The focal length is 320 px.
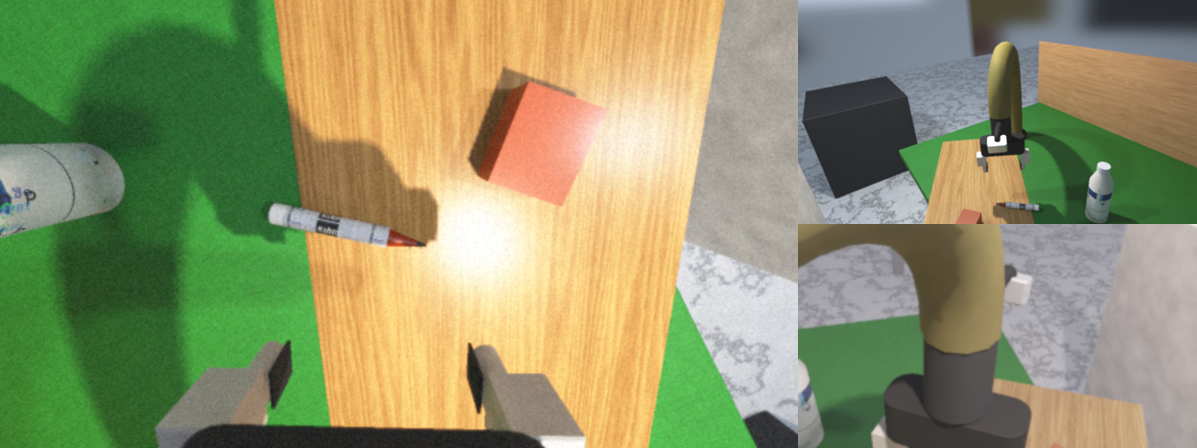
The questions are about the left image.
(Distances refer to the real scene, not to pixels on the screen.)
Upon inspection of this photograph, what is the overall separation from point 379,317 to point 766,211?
690mm

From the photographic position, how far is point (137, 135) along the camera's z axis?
0.802ft

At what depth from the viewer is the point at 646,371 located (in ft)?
0.937

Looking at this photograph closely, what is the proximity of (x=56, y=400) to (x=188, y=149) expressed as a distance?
30.2 centimetres

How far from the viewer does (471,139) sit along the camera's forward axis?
23.8 cm

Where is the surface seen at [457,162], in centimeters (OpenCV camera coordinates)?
(4.5, -4.7, 24.3)

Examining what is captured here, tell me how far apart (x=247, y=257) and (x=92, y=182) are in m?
0.119

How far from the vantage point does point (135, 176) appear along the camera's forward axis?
25.3 cm

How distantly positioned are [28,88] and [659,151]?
475 millimetres

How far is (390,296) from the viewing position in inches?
10.75

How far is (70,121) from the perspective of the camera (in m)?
0.243

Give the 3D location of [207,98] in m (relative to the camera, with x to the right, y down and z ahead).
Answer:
(-0.144, -0.093, 0.236)

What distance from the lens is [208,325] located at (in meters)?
0.287

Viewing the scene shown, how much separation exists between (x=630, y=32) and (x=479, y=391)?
0.812ft

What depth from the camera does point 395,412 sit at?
0.998ft

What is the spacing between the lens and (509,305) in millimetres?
273

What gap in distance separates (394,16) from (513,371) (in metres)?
0.302

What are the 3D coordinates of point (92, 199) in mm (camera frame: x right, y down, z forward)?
(-226, -18, 231)
